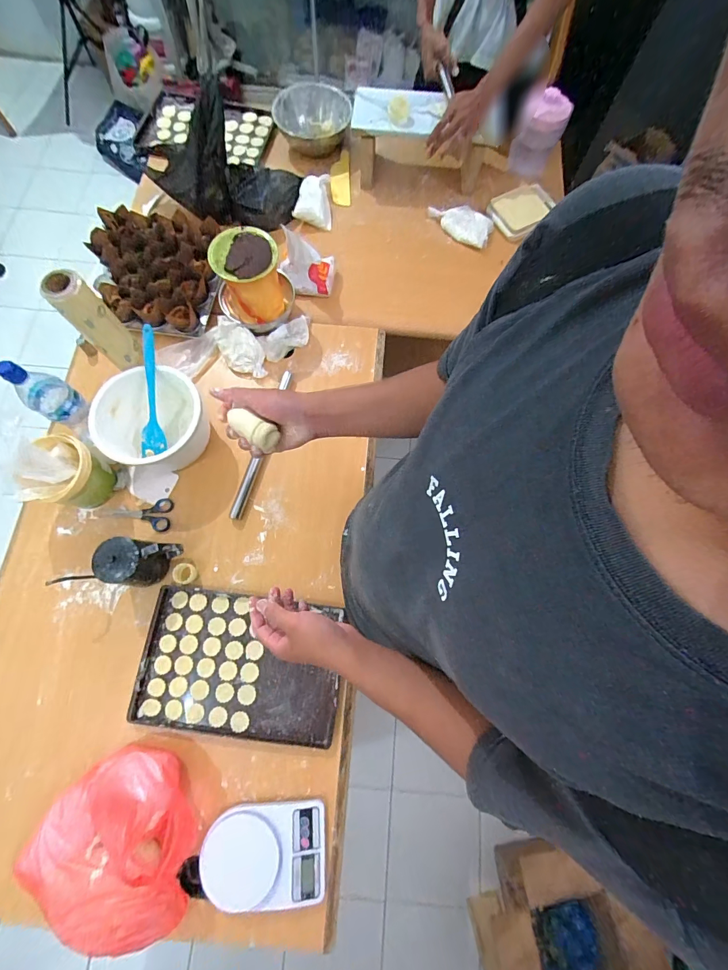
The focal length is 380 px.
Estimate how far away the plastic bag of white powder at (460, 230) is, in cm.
105.0
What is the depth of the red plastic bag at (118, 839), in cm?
57.2
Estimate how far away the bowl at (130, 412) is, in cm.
77.5
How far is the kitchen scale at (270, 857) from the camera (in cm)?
61.5
